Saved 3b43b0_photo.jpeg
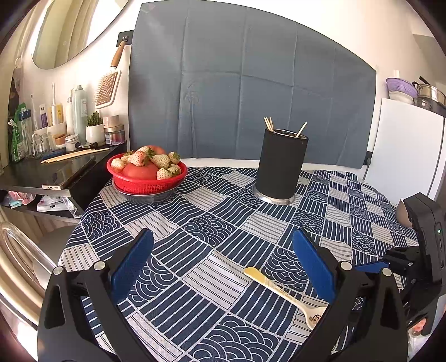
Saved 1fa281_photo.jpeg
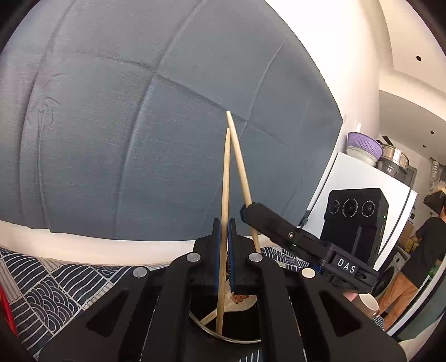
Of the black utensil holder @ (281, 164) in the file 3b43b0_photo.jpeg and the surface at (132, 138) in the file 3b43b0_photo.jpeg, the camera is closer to the black utensil holder @ (281, 164) in the file 3b43b0_photo.jpeg.
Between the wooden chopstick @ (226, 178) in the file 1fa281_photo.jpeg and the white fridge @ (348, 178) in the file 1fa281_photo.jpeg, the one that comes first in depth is the wooden chopstick.
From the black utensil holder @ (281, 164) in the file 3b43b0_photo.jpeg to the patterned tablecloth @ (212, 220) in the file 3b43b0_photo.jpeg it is 7.4 in.
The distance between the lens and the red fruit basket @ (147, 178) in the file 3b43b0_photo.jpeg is 11.3 in.
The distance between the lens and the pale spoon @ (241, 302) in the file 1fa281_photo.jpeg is 6.0 in.
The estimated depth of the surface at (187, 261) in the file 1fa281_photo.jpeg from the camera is 2.9 in.
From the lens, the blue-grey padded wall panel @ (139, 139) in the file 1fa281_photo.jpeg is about 9.3 in away.
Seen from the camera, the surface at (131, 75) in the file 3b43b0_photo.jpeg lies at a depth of 17.1 in.
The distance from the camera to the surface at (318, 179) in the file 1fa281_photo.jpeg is 28.0 in.
